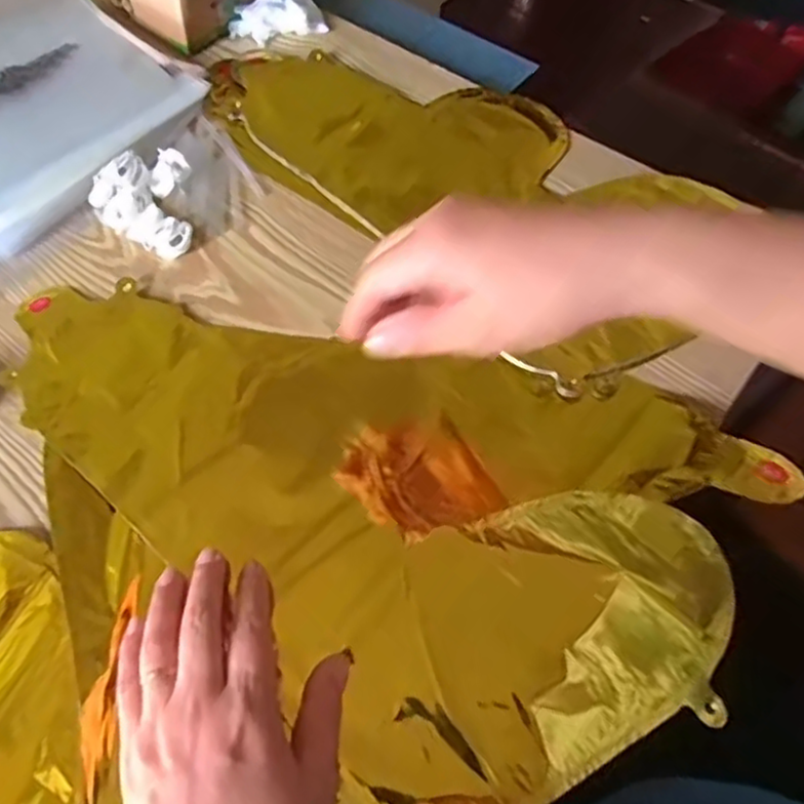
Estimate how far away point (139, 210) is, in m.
0.51
